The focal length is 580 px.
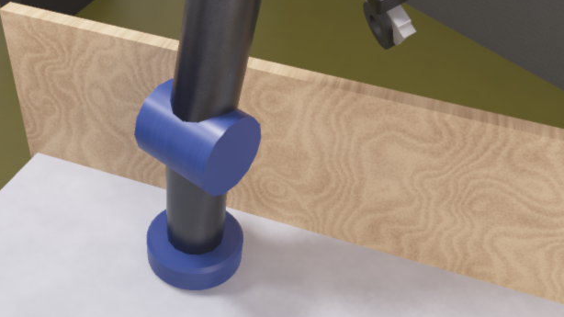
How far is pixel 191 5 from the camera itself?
454mm

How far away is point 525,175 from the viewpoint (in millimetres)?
569

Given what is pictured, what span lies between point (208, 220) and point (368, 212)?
0.609 feet

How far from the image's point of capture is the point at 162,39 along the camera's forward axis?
1.967 feet

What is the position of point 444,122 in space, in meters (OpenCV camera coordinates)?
(0.151, -0.033, 0.557)

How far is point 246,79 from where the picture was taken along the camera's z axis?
1.919 ft

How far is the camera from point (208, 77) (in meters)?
0.473

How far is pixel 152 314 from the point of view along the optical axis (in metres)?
0.573

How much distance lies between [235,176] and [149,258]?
152 millimetres

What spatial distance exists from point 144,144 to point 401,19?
0.341m

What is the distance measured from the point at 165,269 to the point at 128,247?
73mm

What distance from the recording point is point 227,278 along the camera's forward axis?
2.007ft

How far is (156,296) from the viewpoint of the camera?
0.591 m

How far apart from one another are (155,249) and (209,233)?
62 mm

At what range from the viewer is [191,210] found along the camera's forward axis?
1.818 feet

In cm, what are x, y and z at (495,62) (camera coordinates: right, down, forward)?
(96.9, -43.9, 274.5)

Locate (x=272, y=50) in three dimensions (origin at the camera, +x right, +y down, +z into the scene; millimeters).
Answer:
(-46, -486, 2613)

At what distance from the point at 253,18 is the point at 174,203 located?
0.197m
